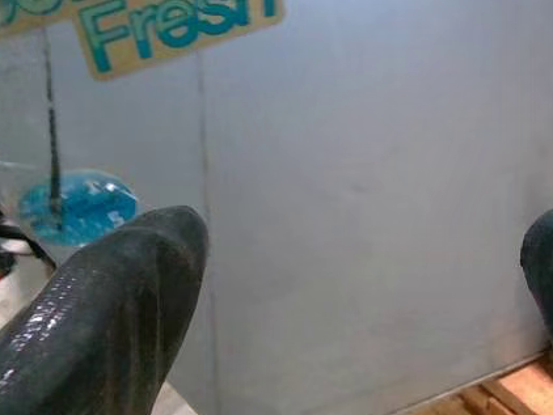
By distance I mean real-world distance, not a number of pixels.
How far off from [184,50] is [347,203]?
0.187 metres

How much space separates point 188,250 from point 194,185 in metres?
0.304

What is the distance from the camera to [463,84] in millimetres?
404

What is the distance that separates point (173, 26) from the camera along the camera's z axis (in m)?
0.324

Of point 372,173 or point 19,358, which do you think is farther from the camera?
point 372,173

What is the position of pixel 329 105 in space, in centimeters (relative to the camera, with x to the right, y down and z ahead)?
(3.9, -7.5, 38.4)

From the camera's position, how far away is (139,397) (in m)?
0.077

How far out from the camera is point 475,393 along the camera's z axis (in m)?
0.818

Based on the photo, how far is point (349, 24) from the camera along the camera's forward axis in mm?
351

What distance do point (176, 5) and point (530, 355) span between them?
67.5 cm

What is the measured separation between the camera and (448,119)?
1.380ft

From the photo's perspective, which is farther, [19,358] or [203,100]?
[203,100]

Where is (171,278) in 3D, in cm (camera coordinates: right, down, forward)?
(-1.7, 1.1, 8.7)

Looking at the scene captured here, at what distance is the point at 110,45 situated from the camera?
12.65 inches

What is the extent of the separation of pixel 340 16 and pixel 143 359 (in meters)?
0.313

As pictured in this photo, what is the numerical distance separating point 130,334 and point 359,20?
323 millimetres

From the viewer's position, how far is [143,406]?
3.08 inches

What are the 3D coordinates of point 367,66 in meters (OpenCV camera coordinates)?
(0.066, -0.102, 0.374)

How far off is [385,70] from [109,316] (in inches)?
13.64

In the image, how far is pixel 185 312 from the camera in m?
0.093
